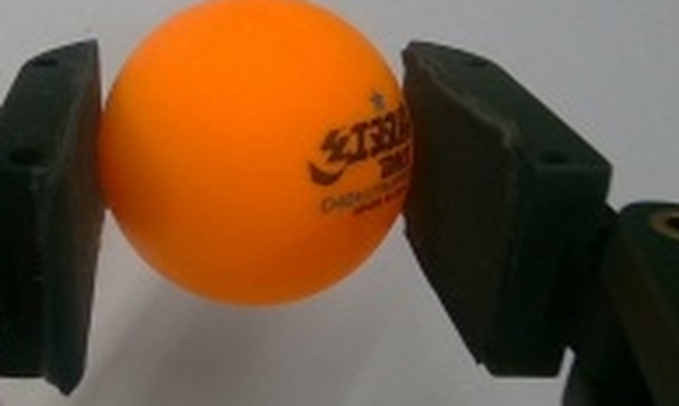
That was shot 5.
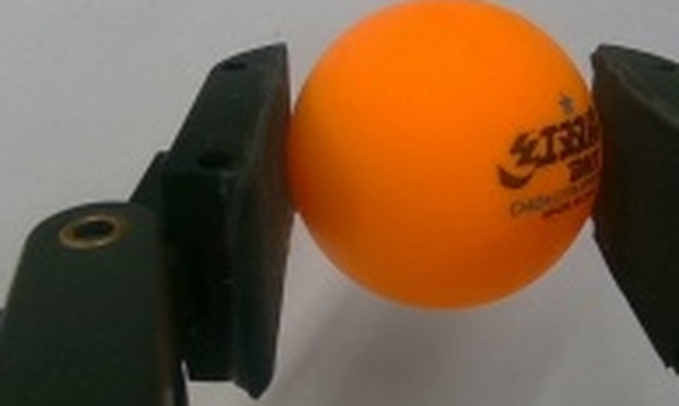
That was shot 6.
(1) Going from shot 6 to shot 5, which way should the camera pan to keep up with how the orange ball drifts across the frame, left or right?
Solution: Left.
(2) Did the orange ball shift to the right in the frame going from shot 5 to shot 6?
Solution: Yes.
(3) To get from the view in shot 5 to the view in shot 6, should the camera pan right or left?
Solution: Left.
